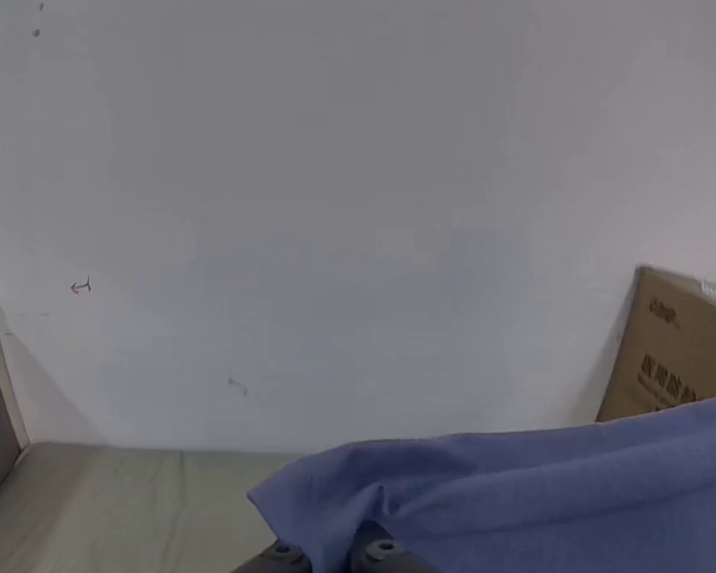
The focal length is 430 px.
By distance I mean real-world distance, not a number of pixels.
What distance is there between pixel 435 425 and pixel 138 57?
100.7 centimetres

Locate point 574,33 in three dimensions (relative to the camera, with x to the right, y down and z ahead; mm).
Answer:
(453, -545, 740)

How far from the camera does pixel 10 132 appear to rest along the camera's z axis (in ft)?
2.162

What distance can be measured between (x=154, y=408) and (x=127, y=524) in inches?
11.17

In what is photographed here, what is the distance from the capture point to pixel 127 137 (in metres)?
0.710

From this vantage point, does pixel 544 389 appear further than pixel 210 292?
Yes

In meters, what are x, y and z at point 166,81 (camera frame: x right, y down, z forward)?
(-0.343, -0.392, 0.693)

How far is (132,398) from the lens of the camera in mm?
849

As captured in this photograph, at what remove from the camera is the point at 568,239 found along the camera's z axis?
0.867 meters

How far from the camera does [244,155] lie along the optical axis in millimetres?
751

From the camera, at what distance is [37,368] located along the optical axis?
79.7cm

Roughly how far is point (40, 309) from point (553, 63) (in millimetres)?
1197

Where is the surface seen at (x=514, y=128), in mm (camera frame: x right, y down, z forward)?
(311, -321, 791)

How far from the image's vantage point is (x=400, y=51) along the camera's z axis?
0.729 m

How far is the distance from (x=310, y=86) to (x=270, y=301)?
41.9 centimetres

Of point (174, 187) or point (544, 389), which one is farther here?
point (544, 389)

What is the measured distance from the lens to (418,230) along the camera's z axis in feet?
2.717

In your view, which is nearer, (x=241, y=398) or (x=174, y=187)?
(x=174, y=187)

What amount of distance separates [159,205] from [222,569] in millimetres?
671

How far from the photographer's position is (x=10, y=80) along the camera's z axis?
2.059 feet

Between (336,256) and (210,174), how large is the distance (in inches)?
11.25
